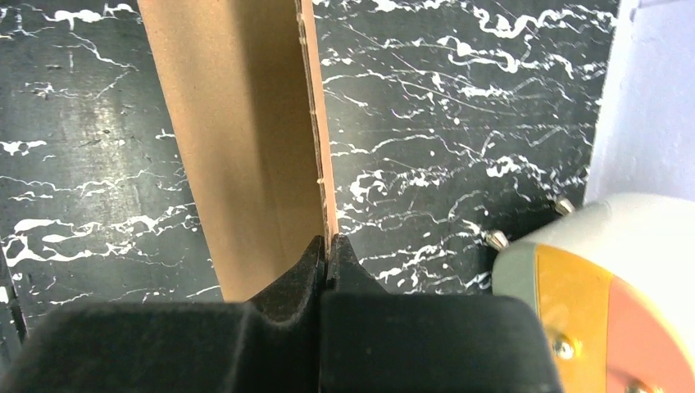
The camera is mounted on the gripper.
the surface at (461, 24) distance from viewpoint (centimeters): 39.1
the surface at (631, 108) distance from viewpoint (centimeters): 49.4
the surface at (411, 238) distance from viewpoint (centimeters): 44.1
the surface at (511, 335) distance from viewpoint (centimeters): 3.1
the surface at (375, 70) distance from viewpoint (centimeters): 36.8
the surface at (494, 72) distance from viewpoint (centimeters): 42.5
